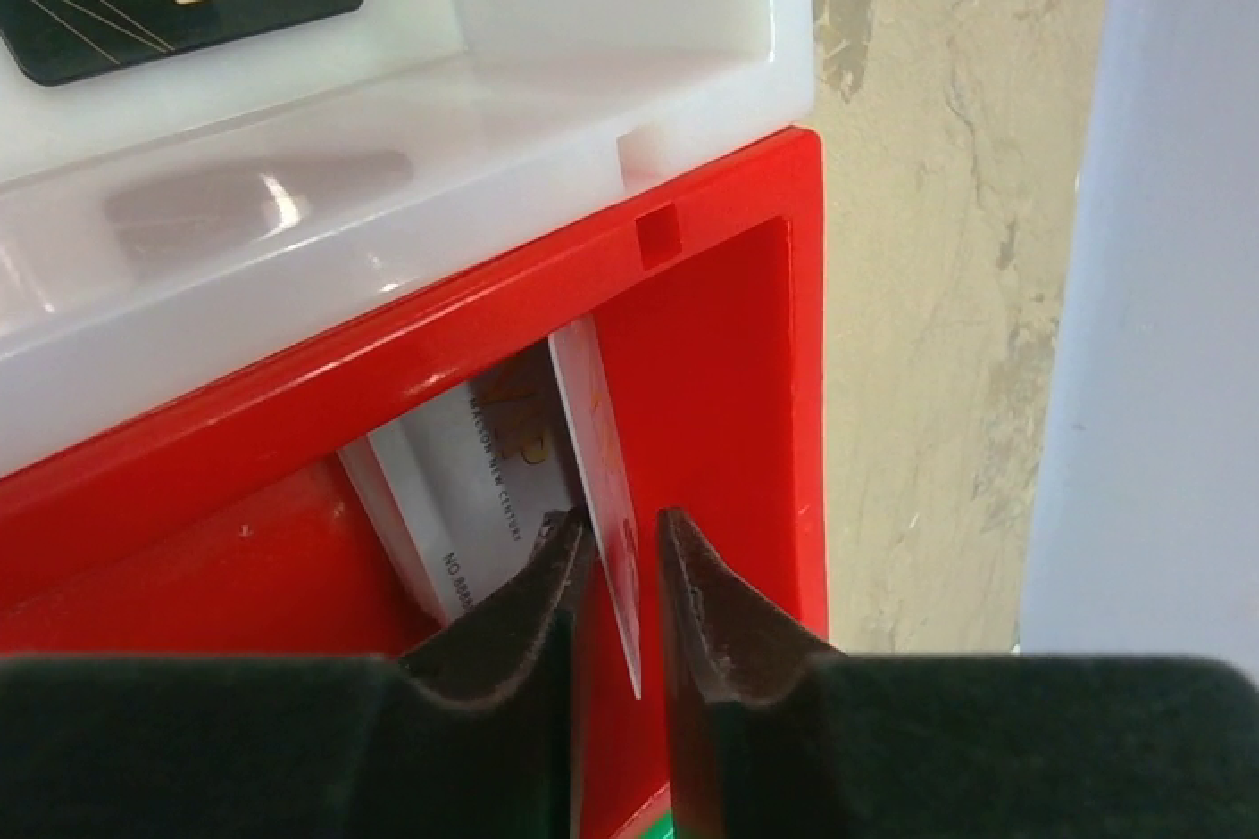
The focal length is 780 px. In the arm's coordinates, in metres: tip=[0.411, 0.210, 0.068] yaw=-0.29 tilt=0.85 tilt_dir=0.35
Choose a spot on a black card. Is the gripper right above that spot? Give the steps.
Black card: at (75, 40)
Spot straight below the gripper: (538, 471)
Offset right in the picture ≈ -0.061 m
Offset up in the picture ≈ 0.083 m
Picture right, in the arm's axes = (cos(yaw), sin(yaw)) = (cos(-0.29), sin(-0.29)) = (0.958, -0.286)
Picture up, in the arm's axes = (-sin(yaw), cos(yaw)) = (0.286, 0.958)
Move = offset right × picture right + offset up × picture up = -0.061 × (0.958, -0.286) + 0.083 × (0.286, 0.958) = (-0.035, 0.097) m
Goal = tip + move = (0.411, 0.210) + (-0.035, 0.097) = (0.376, 0.307) m
Length of the move = √((-0.035)² + 0.097²) = 0.103 m
Lined up (within 0.02 m)? 0.103 ≥ 0.02, so no
